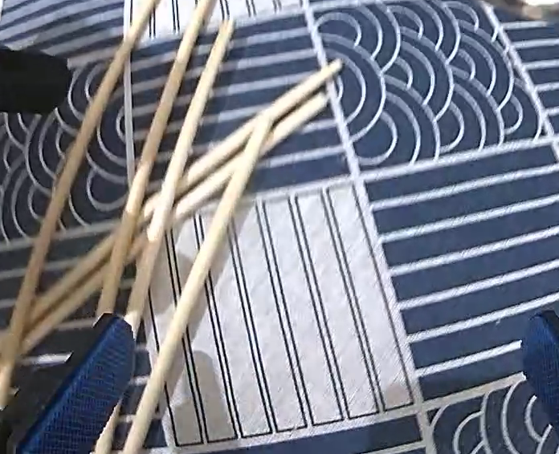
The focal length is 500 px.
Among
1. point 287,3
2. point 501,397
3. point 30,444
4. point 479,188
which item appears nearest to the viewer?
point 30,444

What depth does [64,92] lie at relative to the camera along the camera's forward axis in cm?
14.2

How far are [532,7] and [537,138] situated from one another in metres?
0.063

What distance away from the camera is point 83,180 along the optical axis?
170 millimetres

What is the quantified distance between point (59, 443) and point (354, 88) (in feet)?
0.477

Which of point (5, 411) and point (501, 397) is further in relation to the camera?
point (501, 397)

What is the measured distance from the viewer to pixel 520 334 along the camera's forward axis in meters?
0.139

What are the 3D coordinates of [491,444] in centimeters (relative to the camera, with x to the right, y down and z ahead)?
(6.2, 6.8, 13.0)

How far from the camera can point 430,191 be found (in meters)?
0.156

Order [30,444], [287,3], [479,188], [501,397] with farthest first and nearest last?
[287,3] > [479,188] > [501,397] > [30,444]

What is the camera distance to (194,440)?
139 mm

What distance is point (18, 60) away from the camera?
0.122 m

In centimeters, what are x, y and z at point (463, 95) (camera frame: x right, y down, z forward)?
(6.6, -4.7, 16.6)

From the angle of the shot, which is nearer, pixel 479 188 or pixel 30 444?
pixel 30 444

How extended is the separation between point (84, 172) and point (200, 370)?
8.2cm

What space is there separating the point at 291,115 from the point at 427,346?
89 millimetres

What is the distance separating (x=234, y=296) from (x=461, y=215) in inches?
3.02

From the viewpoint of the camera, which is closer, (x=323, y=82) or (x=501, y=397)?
(x=501, y=397)

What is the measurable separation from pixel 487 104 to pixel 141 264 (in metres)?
0.132

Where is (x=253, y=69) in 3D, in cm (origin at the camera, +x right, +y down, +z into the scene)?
(-1.0, -5.8, 17.7)

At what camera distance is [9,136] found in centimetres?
18.0

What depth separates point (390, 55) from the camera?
0.571 feet

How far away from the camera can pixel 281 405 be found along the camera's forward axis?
0.140 m
